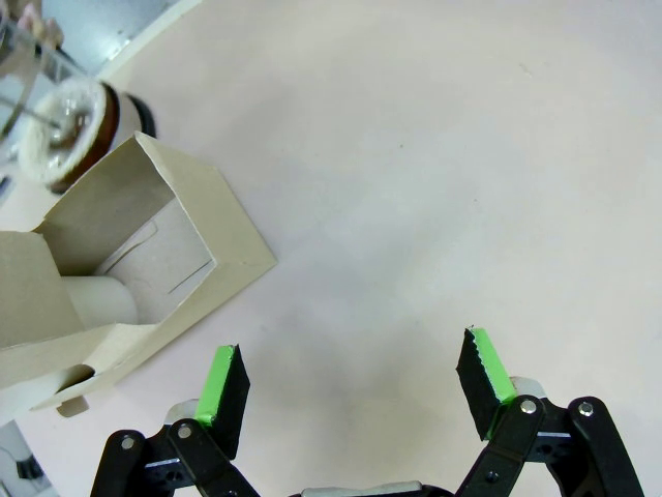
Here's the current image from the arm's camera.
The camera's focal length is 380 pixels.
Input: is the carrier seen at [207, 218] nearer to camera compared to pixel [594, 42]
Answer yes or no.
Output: yes
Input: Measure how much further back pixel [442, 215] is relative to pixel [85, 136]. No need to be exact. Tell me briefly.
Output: Close to 5 cm.
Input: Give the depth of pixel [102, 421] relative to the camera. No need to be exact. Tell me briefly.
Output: Approximately 26 cm.
